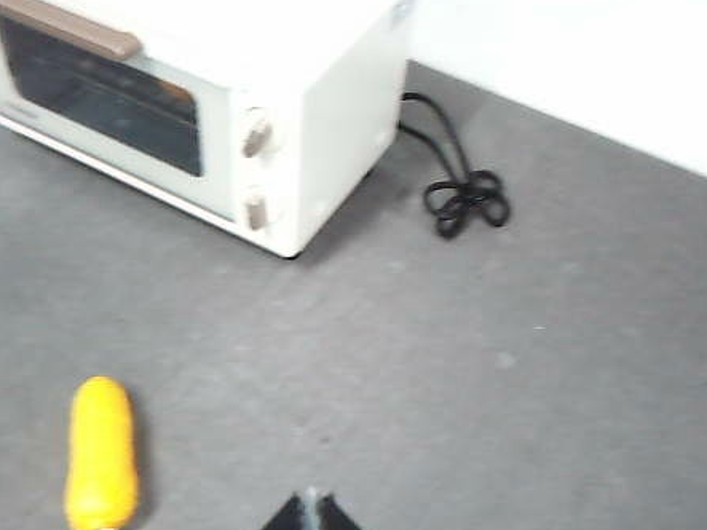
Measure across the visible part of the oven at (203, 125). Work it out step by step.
Actual size ≈ 40.7 cm
Edge pixels: (0, 125), (401, 125)
Size in pixels = 401 − 0 = 401 px
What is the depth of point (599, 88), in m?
0.805
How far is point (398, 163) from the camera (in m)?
0.785
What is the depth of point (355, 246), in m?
0.708
